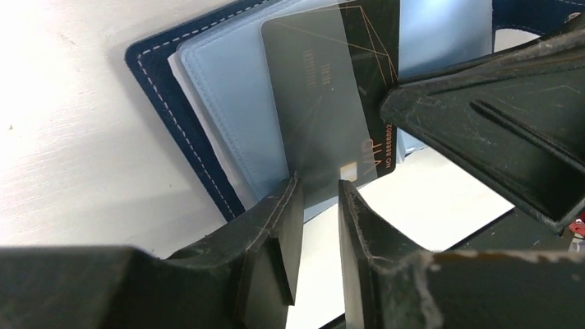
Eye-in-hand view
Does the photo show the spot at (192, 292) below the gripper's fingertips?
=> Yes.
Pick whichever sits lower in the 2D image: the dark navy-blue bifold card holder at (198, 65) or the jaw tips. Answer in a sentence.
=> The jaw tips are lower in the 2D image.
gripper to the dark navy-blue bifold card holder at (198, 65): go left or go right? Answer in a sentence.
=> With the gripper as reference, the dark navy-blue bifold card holder sits to the left.
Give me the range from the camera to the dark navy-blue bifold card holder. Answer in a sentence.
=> Measured from the camera, the dark navy-blue bifold card holder is 4.4 in away.
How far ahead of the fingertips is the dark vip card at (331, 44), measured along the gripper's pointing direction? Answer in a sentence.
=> In the pointing direction, the distance still to close between the jaws and the dark vip card is 1.2 in.
